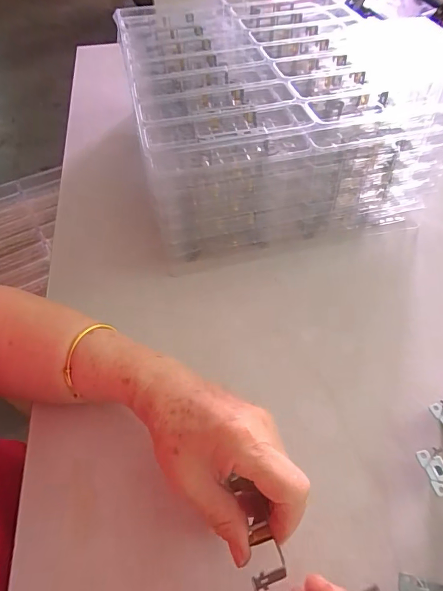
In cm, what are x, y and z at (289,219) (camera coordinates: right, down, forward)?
(8.1, -9.0, 43.3)

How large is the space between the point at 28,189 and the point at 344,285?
88.1cm

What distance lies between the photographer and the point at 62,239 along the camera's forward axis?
485 mm

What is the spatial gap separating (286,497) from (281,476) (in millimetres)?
12

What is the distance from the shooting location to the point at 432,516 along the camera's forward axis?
0.958 ft

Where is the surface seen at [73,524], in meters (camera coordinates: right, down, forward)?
(-0.115, 0.179, 0.300)

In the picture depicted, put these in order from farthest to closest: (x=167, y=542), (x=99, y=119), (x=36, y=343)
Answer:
(x=99, y=119) → (x=36, y=343) → (x=167, y=542)

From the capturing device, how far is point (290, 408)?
0.35 metres

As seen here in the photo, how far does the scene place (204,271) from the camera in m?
0.46

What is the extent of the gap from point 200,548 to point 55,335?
8.07 inches

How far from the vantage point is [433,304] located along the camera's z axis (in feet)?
1.38

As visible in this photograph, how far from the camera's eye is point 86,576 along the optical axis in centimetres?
27.9

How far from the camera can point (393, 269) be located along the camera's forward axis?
0.45 metres

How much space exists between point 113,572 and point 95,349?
0.535ft

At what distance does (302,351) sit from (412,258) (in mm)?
203

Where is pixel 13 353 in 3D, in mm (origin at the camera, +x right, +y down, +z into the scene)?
(-178, 49, 327)

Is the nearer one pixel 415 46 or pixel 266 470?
pixel 266 470

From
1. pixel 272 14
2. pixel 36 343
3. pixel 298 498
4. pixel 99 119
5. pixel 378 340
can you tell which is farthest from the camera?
pixel 99 119

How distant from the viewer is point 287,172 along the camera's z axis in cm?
38.3

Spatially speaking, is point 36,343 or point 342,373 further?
point 342,373

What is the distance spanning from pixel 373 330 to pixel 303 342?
8.3 cm

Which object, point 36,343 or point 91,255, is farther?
point 91,255

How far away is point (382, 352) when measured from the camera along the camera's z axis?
1.284 feet
